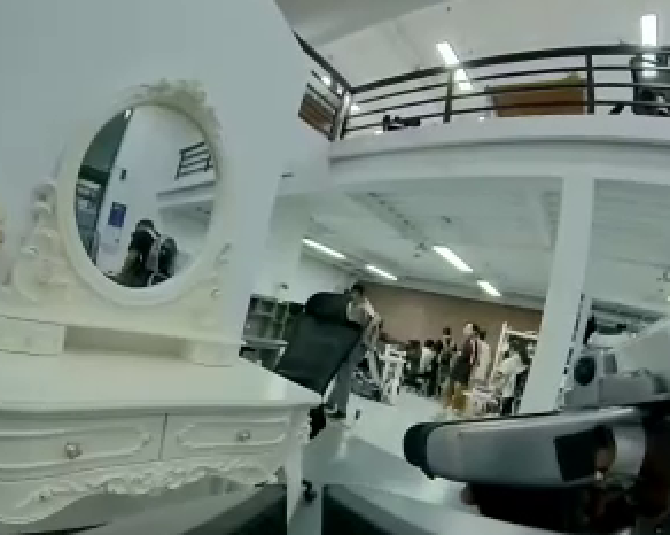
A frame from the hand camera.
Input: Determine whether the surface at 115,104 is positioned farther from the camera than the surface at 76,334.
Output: yes
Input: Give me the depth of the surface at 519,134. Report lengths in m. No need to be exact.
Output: 2.5
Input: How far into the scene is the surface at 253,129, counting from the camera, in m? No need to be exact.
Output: 1.2
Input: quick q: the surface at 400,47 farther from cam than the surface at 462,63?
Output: yes
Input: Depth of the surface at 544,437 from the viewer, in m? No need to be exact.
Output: 0.1
